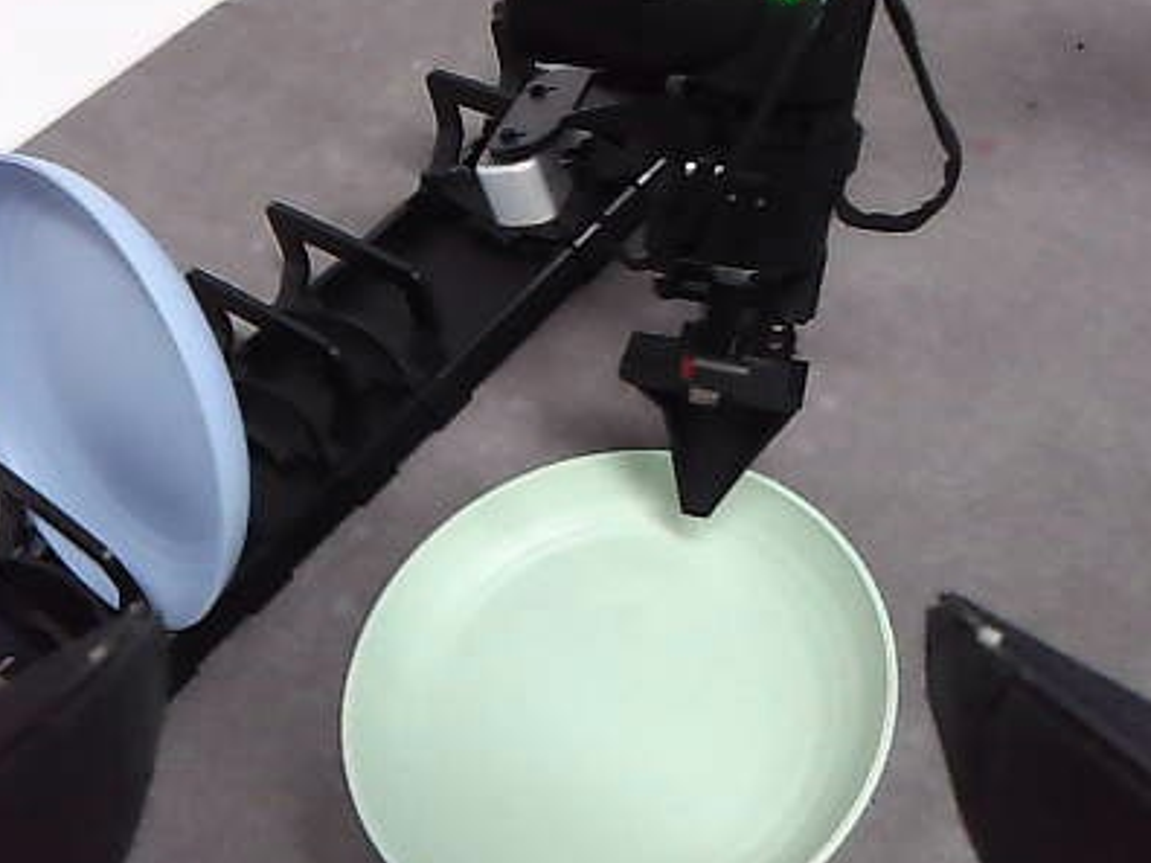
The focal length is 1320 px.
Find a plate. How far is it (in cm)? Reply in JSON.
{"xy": [620, 710], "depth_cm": 49.1}
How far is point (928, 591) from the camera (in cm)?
49.7
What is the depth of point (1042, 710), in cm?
10.7
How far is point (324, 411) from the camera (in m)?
0.603
